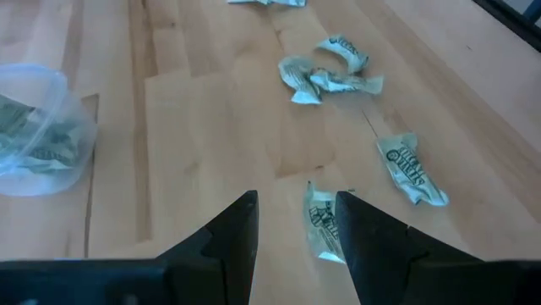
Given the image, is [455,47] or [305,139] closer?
[305,139]

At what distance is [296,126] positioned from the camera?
205mm

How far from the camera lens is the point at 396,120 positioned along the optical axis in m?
0.197

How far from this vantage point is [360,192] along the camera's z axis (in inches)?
6.81

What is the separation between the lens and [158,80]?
0.251m

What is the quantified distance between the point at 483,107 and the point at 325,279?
6.48 inches

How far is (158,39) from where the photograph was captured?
28.3 centimetres

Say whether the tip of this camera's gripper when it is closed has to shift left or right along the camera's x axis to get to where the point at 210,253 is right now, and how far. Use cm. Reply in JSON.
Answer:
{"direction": "left", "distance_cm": 2.4}

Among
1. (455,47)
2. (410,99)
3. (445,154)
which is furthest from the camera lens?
(455,47)

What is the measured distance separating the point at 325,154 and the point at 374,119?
1.86 inches

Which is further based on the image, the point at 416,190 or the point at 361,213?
the point at 416,190

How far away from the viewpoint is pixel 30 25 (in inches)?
12.83

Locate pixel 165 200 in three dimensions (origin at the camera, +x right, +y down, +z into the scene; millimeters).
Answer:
(-74, 31, 187)

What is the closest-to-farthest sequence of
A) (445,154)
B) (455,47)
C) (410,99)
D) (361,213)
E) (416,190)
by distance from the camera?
(361,213) < (416,190) < (445,154) < (410,99) < (455,47)

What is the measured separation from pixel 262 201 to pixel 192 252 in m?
0.119

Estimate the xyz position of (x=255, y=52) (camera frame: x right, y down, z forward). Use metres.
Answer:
(-0.016, -0.094, 0.253)

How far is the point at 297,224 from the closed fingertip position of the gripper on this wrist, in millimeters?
63

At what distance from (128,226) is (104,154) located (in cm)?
6.9

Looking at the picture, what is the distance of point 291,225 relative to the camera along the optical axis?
0.168 meters

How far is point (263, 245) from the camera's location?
0.164 m

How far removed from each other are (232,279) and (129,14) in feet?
1.150

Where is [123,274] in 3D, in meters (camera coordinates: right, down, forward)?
(-0.019, 0.015, 0.035)

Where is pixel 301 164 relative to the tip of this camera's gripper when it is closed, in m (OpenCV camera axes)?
(0.009, -0.012, 0.079)

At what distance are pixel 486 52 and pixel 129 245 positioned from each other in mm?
302

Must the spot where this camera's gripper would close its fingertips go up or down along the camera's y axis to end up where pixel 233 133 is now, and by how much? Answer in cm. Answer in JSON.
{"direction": "up", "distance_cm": 3.5}

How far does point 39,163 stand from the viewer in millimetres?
170
